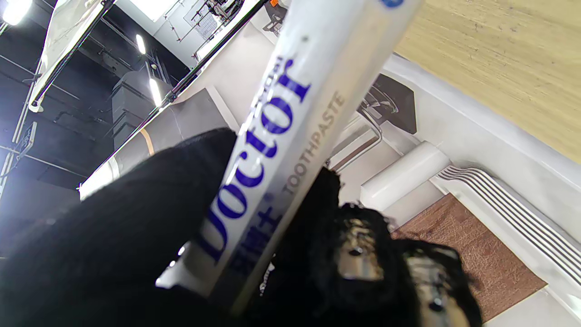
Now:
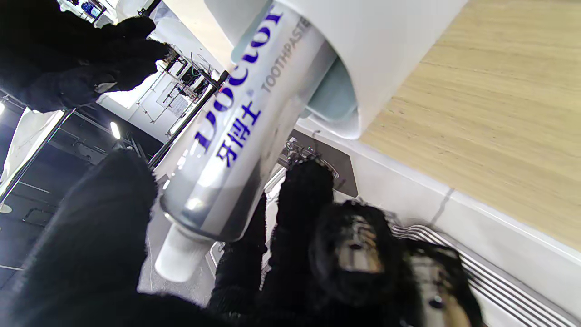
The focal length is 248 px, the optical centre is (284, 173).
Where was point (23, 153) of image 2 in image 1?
[59, 50]
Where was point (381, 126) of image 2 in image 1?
[471, 53]
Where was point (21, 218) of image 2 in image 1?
[52, 119]
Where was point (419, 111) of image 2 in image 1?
[541, 29]
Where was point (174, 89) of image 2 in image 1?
[203, 6]
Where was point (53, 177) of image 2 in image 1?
[81, 84]
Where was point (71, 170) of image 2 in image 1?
[98, 80]
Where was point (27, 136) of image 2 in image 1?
[62, 30]
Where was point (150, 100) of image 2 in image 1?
[178, 15]
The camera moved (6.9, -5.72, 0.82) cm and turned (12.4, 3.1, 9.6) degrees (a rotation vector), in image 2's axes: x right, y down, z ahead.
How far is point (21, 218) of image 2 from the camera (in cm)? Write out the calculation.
Same point in image 1: (52, 119)
Lens distortion: too large to triangulate
Depth ≈ 309.3 cm
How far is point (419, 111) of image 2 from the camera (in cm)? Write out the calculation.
Same point in image 1: (541, 29)
Lens distortion: too large to triangulate
Depth ≈ 27.4 cm
